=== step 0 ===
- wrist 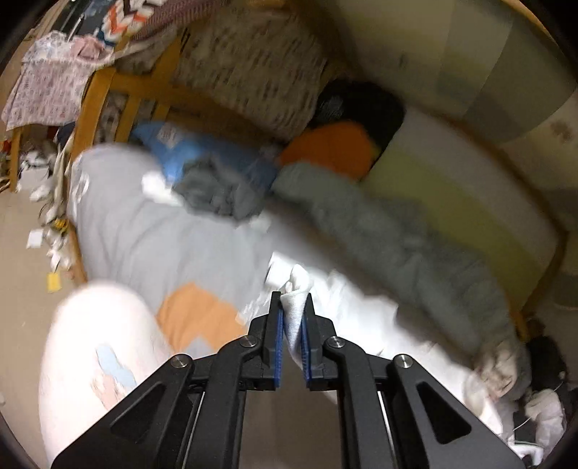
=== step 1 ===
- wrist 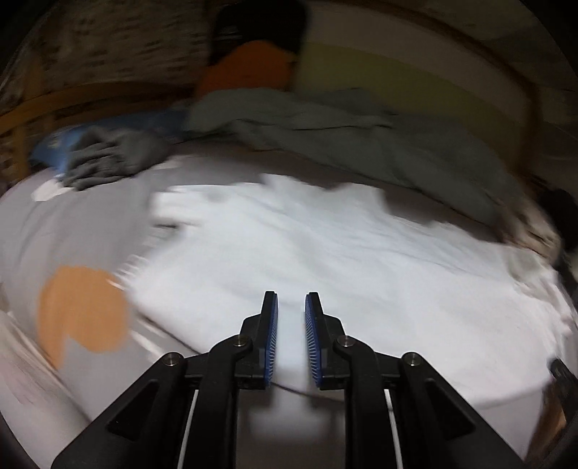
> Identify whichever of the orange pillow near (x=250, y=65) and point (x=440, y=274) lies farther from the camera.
That's the orange pillow near (x=250, y=65).
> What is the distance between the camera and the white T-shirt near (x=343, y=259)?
The depth is 20.3 centimetres.
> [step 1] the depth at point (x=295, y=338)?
Roughly 12.3 centimetres from the viewpoint.
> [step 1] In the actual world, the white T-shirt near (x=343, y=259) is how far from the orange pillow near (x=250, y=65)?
My estimate is 100.2 centimetres.
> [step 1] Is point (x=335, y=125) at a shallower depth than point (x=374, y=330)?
No
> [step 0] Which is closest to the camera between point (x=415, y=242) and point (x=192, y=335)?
The nearer one is point (x=192, y=335).
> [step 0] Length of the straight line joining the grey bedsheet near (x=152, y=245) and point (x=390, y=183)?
I'd say 120.0 centimetres.
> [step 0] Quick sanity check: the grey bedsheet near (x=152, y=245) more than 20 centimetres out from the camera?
Yes
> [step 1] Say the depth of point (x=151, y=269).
Close to 13.9 centimetres.
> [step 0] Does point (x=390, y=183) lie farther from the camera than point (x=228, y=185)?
Yes
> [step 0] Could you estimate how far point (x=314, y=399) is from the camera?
Roughly 21.5 centimetres.
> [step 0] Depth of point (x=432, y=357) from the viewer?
I'd say 39.9 centimetres.
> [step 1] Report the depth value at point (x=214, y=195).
Looks like 23.0 centimetres.
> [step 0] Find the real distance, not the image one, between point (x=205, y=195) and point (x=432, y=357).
It's about 65.6 centimetres.
